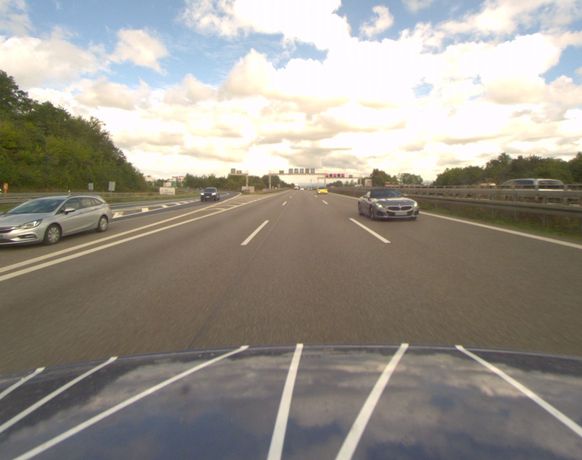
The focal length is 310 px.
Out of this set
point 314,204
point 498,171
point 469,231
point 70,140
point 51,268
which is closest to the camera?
point 51,268

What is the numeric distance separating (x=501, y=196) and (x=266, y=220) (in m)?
9.98

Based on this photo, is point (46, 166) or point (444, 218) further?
point (46, 166)

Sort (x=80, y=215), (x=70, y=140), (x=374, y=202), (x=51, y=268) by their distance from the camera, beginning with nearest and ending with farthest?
(x=51, y=268), (x=80, y=215), (x=374, y=202), (x=70, y=140)

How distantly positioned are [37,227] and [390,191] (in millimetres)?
23913

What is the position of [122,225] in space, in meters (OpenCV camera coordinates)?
(-8.09, -0.29, 15.32)

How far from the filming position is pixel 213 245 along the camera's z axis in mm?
9183

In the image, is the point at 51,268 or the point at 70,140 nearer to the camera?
the point at 51,268

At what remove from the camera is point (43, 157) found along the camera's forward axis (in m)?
56.8

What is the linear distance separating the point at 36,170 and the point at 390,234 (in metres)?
64.3

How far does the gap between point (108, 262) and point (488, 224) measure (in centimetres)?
1246

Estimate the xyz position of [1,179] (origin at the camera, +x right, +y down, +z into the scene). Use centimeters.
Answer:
(-4090, -733, 4480)

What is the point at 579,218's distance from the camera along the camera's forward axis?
798cm

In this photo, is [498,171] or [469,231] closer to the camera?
[469,231]

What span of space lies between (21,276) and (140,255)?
229 centimetres

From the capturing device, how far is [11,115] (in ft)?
189

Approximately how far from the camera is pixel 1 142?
5076 cm

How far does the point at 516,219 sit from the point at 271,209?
14.9 meters

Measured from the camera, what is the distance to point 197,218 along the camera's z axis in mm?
17686

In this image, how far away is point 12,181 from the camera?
1820 inches

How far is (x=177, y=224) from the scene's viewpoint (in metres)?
14.8

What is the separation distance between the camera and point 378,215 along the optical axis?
1580cm

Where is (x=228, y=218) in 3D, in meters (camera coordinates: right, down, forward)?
(-3.29, -0.66, 16.70)
